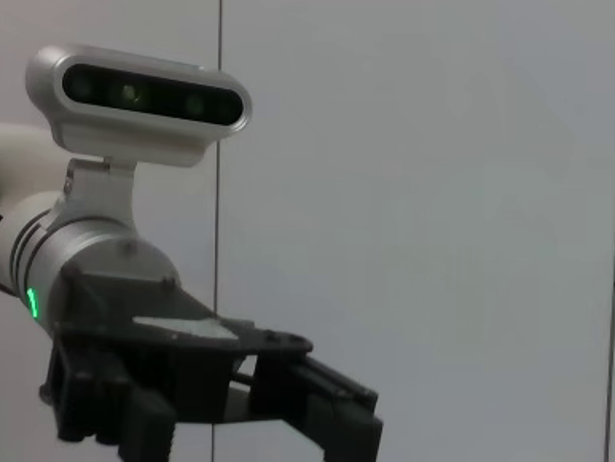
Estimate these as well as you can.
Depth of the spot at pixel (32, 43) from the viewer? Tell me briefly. Looks like 0.767 metres.
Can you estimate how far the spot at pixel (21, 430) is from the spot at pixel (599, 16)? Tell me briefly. Around 0.624 metres, point to point.
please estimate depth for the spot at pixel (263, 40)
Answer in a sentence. It's 0.813 metres away.
